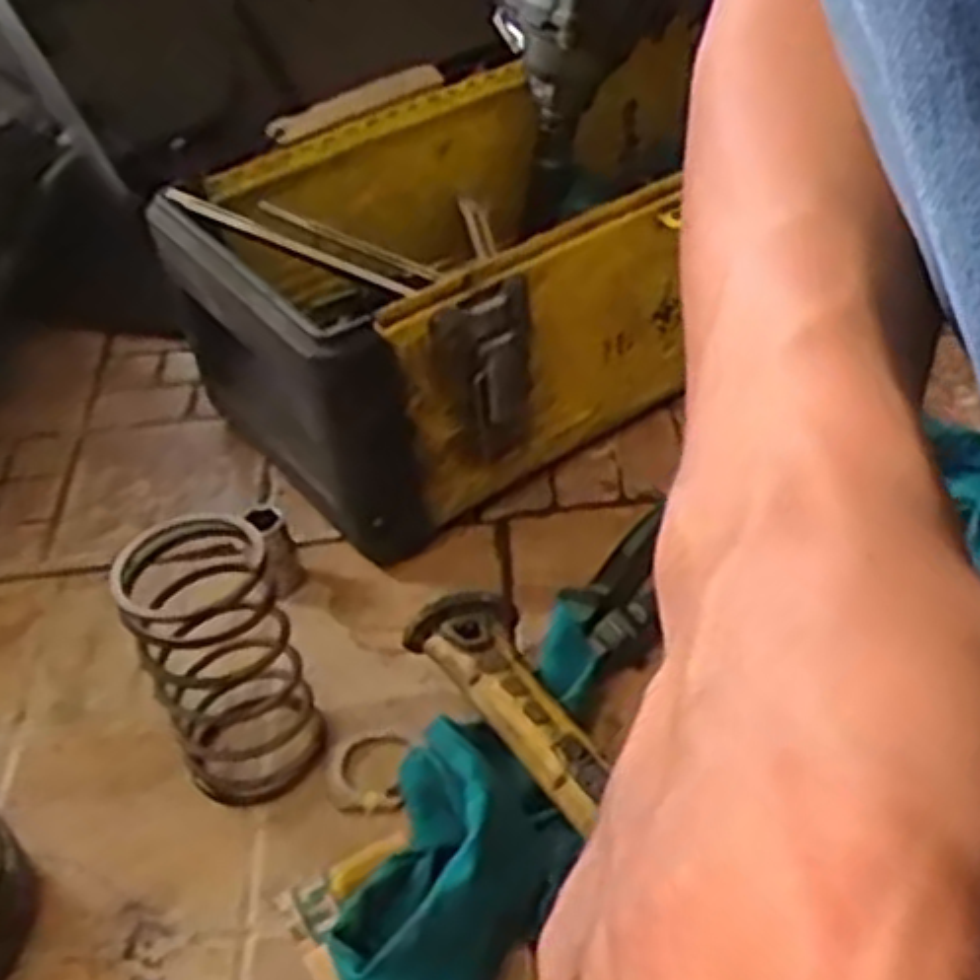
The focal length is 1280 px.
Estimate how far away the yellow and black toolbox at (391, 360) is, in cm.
62.8
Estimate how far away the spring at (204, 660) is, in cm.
47.0
